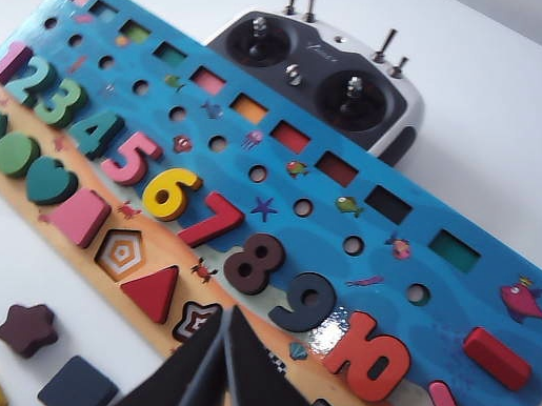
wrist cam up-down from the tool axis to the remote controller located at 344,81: up: 3.8 cm
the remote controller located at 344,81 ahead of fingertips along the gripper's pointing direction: 24.3 cm
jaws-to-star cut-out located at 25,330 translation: left: 13.2 cm, then down: 9.5 cm, then forward: 13.1 cm
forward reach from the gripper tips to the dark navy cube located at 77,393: 10.0 cm
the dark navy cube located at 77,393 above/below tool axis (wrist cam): down: 11.7 cm
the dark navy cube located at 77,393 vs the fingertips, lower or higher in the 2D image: lower
